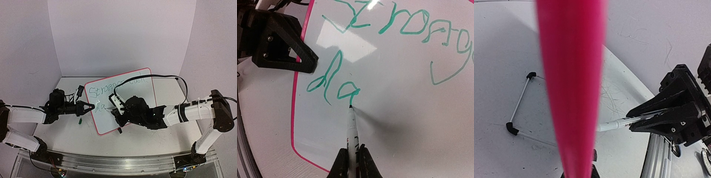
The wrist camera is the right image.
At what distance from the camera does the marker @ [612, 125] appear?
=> The camera is 159 mm from the marker @ [612, 125].
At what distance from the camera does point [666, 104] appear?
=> The camera is 178 mm from point [666, 104].
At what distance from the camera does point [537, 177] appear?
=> The camera is 220 mm from point [537, 177].
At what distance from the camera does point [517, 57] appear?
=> The camera is 360 mm from point [517, 57].
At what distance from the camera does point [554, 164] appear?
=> The camera is 253 mm from point [554, 164].
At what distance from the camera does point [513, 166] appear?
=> The camera is 208 mm from point [513, 166].
